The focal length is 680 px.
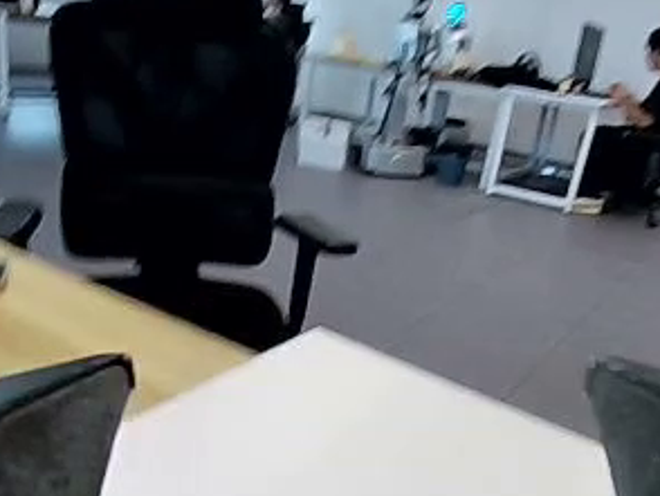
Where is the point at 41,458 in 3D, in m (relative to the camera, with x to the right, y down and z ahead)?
(-0.031, 0.023, 0.072)

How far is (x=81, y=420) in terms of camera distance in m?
0.083

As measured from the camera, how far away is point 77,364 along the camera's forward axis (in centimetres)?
8.8

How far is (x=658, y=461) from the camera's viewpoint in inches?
2.93

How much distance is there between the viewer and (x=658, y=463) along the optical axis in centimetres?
7.4

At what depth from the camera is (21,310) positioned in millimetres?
638

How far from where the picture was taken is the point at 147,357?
1.914 ft

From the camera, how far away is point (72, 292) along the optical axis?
68.8 cm

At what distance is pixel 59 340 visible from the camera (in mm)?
597

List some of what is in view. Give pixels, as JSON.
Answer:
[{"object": "black office chair", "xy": [176, 126]}]
